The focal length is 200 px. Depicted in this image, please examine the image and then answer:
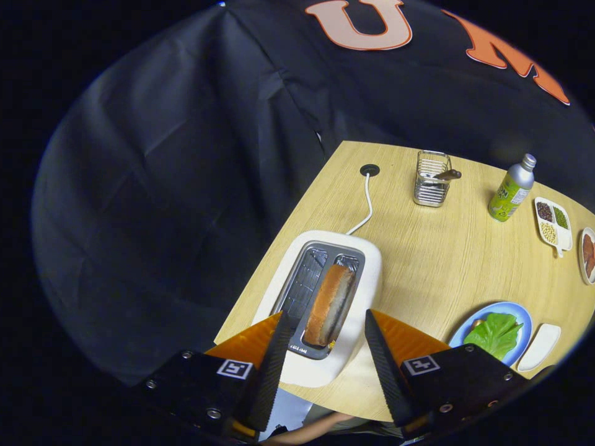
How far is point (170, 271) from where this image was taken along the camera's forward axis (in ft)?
1.924

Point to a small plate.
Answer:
[589,255]

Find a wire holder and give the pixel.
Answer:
(432, 180)

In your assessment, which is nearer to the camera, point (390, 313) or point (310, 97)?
point (390, 313)

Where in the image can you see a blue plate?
(496,308)

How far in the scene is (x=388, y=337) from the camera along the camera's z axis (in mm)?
90

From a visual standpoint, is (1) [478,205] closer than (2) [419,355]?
No

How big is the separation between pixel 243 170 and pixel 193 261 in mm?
460

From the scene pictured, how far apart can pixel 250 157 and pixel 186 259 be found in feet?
1.794

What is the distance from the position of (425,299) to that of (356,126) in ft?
2.722

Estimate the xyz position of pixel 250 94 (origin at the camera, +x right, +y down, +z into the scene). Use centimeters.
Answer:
(-21.7, -60.0, 65.7)

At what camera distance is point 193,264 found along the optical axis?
2.176 ft

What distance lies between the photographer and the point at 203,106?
560 mm

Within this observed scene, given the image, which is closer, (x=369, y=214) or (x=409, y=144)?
(x=369, y=214)

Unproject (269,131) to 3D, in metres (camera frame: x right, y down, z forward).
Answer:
(-0.130, -0.449, 0.791)

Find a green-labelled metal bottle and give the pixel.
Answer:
[511, 189]

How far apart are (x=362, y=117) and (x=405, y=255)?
69.2 centimetres

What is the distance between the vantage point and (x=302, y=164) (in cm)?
96.9

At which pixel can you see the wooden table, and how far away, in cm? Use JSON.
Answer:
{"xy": [450, 259], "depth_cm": 31.4}

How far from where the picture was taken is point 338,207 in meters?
0.508

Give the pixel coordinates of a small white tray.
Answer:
(540, 347)

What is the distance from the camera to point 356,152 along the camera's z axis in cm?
62.3

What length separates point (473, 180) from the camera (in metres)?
0.385
